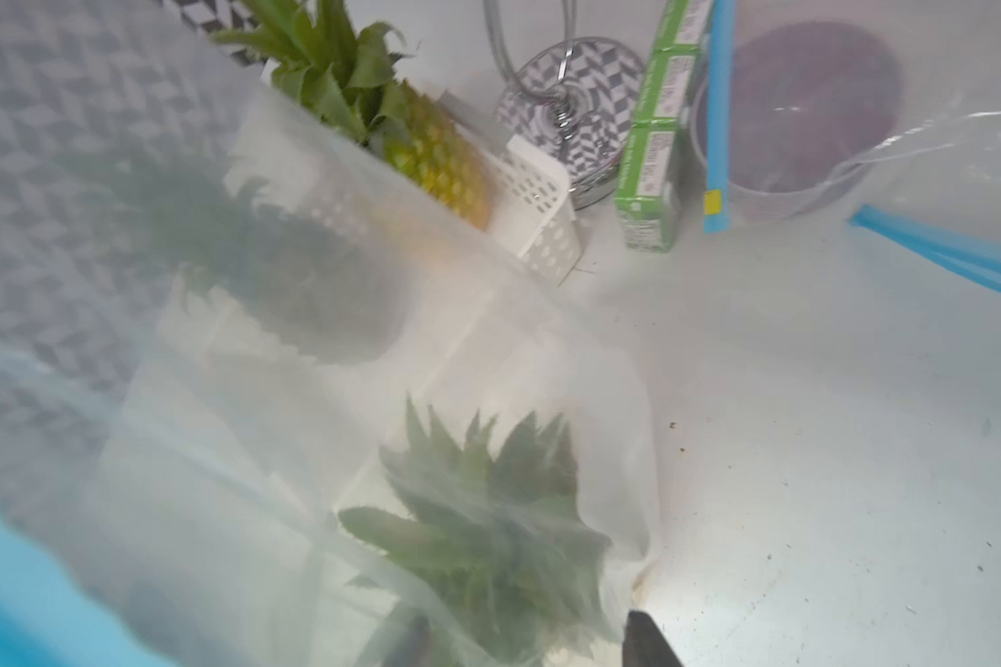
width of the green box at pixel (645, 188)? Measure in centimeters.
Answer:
~3.6 cm
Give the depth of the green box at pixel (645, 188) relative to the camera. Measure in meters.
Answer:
~0.295 m
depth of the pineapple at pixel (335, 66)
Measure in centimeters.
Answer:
~25.5 cm
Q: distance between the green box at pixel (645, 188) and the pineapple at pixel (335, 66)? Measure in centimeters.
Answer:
~20.1 cm
